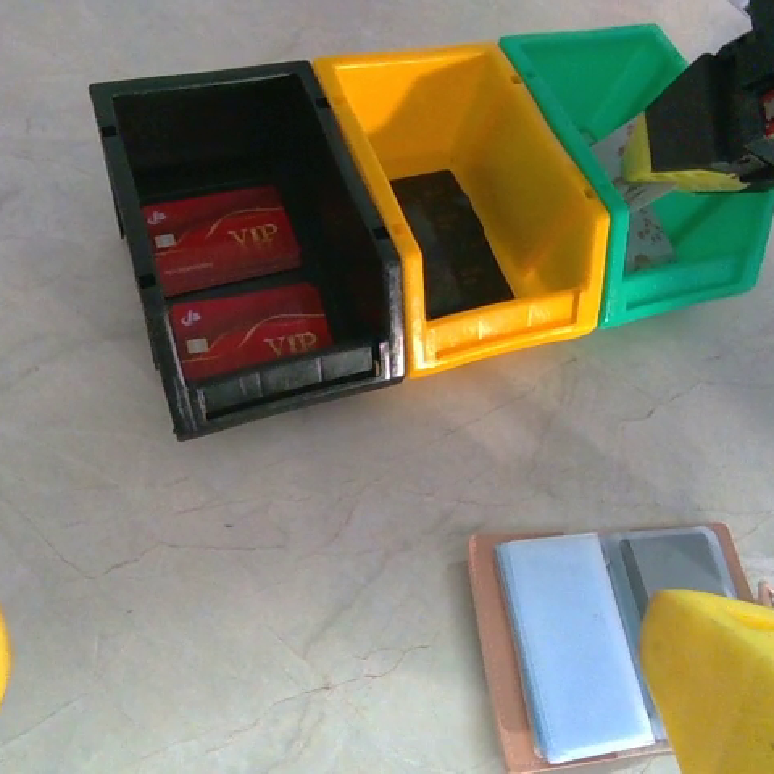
Query: the black bin @ (203, 133) relative to the jaws, all three axes please
A. left 6.5 cm, down 4.6 cm, forward 31.7 cm B. right 6.5 cm, up 4.6 cm, forward 31.7 cm C. left 6.5 cm, up 4.6 cm, forward 31.7 cm D. right 6.5 cm, down 4.6 cm, forward 31.7 cm
Result: C
Query: I'm trying to aim at the yellow bin @ (453, 112) — tell me the sideways and up/down shift.
A. left 8.7 cm, up 5.5 cm B. right 8.7 cm, down 5.5 cm C. left 8.7 cm, down 5.5 cm D. right 8.7 cm, up 5.5 cm
Result: D
Query: Along the line the hand is pointing, how far ahead of the fingertips does the yellow bin @ (453, 112) lie?
A. 24.3 cm B. 37.1 cm
Result: B
